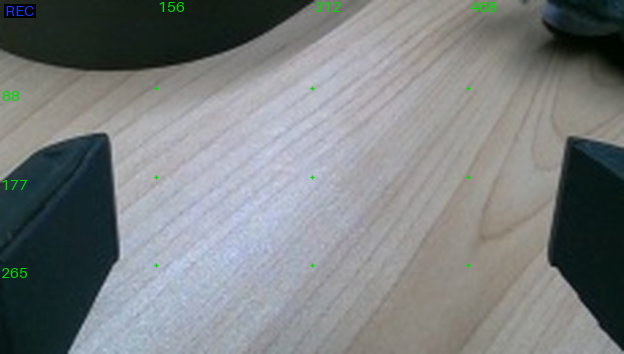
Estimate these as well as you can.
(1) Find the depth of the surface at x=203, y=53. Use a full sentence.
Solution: The surface at x=203, y=53 appears at a camera distance of 185 millimeters.
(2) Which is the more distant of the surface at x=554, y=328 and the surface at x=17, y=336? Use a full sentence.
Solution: Of the pair the surface at x=554, y=328 and the surface at x=17, y=336, the one farther out is the surface at x=554, y=328.
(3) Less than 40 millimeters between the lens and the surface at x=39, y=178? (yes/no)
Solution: No
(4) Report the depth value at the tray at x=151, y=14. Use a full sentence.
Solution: The tray at x=151, y=14 has a depth from the camera of 167 millimeters.
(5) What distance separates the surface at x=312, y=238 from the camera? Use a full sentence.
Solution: From the lens, the surface at x=312, y=238 is about 153 millimeters away.
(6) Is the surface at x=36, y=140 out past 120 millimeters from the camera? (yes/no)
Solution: Yes
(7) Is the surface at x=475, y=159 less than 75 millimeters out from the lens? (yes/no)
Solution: No
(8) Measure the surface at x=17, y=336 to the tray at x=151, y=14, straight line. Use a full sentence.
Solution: The direct distance between the surface at x=17, y=336 and the tray at x=151, y=14 works out to 120 millimeters.
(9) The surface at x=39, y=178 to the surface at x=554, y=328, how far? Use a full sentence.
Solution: The actual distance between the surface at x=39, y=178 and the surface at x=554, y=328 is close to 120 millimeters.
